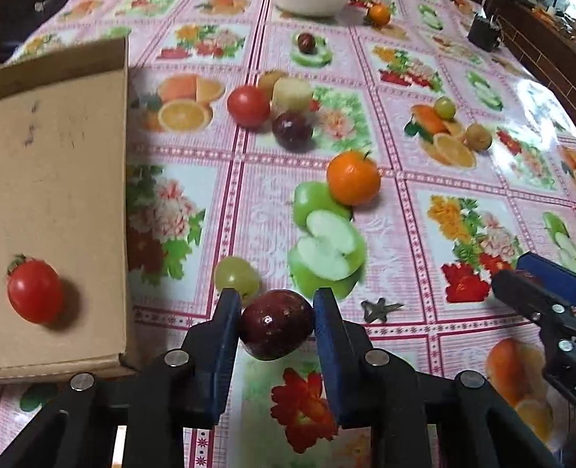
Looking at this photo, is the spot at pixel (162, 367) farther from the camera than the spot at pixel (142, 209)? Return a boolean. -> false
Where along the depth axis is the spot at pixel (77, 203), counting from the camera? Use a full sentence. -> The spot at pixel (77, 203) is at a depth of 177 millimetres.
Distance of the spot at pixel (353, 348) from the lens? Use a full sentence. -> The spot at pixel (353, 348) has a depth from the camera of 89 millimetres.
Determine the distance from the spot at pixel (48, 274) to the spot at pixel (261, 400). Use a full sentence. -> Between the spot at pixel (48, 274) and the spot at pixel (261, 400), the distance is 124 millimetres.
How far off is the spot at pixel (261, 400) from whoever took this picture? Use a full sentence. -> The scene depth at the spot at pixel (261, 400) is 140 millimetres.
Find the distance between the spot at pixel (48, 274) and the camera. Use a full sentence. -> From the look of it, the spot at pixel (48, 274) is 128 millimetres from the camera.
